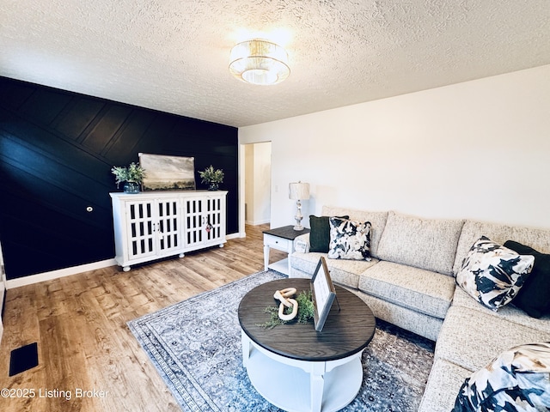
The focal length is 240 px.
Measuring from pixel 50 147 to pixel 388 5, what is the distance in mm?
3805

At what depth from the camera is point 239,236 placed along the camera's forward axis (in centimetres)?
527

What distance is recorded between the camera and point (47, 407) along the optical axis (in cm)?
141

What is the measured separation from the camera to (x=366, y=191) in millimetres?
3189

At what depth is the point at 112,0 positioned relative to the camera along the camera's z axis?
133cm

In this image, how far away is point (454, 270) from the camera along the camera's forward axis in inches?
86.4

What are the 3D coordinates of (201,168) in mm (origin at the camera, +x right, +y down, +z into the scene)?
(-1390, -707, 4457)

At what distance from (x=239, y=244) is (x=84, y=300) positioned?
8.55 ft

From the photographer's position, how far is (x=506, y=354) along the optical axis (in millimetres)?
698

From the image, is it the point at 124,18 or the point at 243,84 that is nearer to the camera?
the point at 124,18

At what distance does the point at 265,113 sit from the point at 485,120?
2724 millimetres

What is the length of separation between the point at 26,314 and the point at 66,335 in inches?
26.9

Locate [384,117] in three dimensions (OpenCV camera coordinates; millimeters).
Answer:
(1378, -1119, 2963)

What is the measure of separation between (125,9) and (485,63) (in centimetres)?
272

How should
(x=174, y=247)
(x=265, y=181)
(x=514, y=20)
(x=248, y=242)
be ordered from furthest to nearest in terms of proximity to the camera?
(x=265, y=181), (x=248, y=242), (x=174, y=247), (x=514, y=20)

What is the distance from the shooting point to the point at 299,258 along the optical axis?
2754mm

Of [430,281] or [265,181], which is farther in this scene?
[265,181]

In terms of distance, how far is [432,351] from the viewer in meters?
1.90

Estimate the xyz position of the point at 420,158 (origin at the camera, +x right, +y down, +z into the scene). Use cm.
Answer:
(168, -55, 272)

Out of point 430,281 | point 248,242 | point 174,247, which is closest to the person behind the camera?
point 430,281

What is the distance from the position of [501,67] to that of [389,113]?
40.5 inches

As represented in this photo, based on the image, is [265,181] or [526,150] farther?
[265,181]

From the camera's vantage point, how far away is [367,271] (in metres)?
2.29
